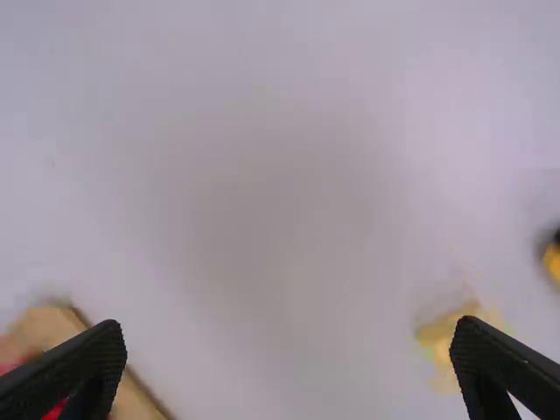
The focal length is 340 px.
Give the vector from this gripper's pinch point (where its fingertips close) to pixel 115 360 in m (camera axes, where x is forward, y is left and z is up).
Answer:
(-0.005, 0.046, -0.005)

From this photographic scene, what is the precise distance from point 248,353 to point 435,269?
15.2cm

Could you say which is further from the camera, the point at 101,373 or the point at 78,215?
the point at 78,215

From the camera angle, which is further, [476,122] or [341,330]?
[341,330]

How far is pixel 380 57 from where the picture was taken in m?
0.19

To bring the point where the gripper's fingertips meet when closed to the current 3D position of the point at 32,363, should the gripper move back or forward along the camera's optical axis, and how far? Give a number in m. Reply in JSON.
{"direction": "back", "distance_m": 0.027}

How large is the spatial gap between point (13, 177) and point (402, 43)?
0.30m

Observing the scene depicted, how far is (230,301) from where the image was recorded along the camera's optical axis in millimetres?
256

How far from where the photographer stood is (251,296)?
9.85 inches

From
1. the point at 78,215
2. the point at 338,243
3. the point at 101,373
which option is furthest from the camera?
the point at 78,215

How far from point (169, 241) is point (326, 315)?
12.7cm

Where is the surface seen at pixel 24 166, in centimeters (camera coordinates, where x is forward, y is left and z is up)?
(26.7, 20.8, 3.7)

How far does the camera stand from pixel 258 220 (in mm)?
235

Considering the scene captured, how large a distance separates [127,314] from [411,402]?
0.757 feet

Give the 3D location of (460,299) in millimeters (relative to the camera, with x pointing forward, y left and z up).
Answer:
(217, -111, -55)

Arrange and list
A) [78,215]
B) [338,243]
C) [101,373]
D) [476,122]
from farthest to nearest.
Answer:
1. [78,215]
2. [338,243]
3. [476,122]
4. [101,373]

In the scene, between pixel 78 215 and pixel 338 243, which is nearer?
pixel 338 243

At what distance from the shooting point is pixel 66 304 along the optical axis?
11.53 inches

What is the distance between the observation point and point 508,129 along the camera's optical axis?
18.8cm

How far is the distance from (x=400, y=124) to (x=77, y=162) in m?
0.23

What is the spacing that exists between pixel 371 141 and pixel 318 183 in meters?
0.04

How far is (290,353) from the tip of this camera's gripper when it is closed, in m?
0.17

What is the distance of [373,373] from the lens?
244 mm

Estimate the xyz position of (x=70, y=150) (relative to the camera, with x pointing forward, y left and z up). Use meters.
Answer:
(0.255, 0.163, 0.047)

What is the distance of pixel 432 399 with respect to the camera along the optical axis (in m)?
0.24

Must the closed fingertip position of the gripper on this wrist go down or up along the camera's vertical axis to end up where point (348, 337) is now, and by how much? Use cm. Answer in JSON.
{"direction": "down", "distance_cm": 5.3}

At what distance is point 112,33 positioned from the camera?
0.23 meters
